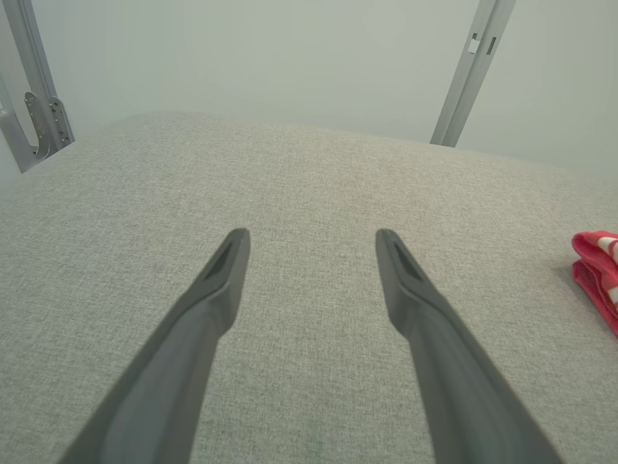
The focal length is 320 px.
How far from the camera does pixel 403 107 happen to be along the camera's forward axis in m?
0.69

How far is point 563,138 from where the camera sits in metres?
0.70

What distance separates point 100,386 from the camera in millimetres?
158

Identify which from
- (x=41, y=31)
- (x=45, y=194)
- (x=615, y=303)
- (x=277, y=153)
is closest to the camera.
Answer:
(x=615, y=303)

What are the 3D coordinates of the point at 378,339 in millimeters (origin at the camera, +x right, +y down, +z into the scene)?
(42, 65, 193)

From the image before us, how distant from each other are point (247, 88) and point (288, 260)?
570 mm

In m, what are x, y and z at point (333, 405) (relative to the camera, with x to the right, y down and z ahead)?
(0.013, 0.091, 0.167)

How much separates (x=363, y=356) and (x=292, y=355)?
0.04m

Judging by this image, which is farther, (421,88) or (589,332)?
(421,88)

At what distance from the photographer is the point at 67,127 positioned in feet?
2.43

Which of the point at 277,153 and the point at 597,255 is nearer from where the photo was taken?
the point at 597,255

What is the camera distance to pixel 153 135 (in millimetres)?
360

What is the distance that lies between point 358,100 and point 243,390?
0.66 metres

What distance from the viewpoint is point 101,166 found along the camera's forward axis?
30.1cm

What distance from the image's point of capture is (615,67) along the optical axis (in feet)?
1.95

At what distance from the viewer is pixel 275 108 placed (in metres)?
0.70

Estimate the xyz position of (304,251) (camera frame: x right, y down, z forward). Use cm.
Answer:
(-0.3, 1.5, 23.8)

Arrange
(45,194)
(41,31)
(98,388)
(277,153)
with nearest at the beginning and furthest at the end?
(98,388) < (45,194) < (277,153) < (41,31)

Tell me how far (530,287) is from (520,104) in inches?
23.86

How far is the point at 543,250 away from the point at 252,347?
0.26 metres

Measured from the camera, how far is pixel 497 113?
2.241ft

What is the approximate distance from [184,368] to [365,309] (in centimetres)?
15.7
